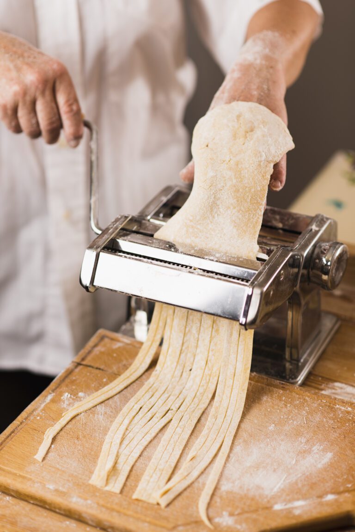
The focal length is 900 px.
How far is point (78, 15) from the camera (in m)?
1.02
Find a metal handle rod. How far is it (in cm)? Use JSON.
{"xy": [93, 176], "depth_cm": 82.5}
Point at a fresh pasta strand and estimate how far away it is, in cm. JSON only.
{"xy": [116, 383], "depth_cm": 75.4}
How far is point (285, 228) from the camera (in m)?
0.80
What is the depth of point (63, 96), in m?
0.85
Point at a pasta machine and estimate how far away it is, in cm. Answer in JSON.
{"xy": [227, 278], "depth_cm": 69.2}
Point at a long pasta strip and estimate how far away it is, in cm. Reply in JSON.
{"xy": [229, 434], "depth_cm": 70.3}
